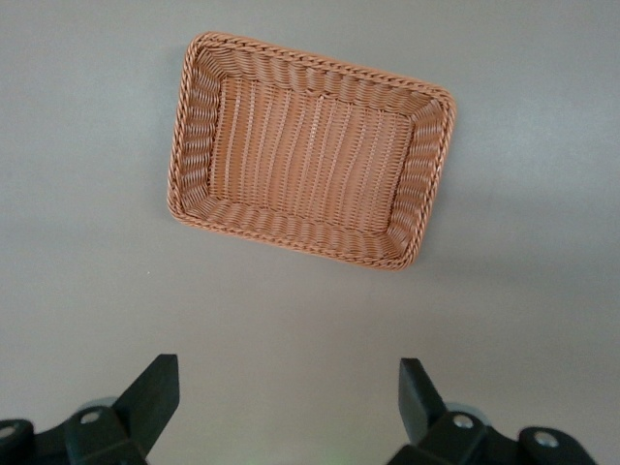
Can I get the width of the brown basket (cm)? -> 34.2
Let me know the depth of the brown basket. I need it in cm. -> 53.8
